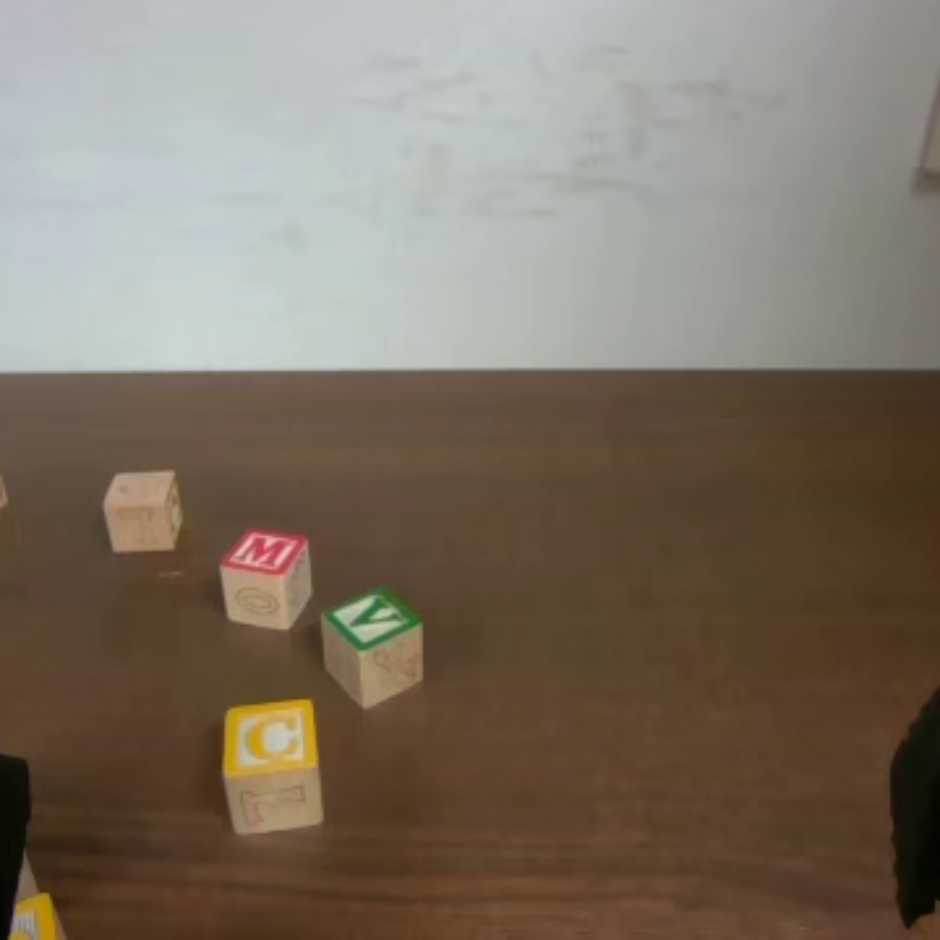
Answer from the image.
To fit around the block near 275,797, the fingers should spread 3.0 centimeters.
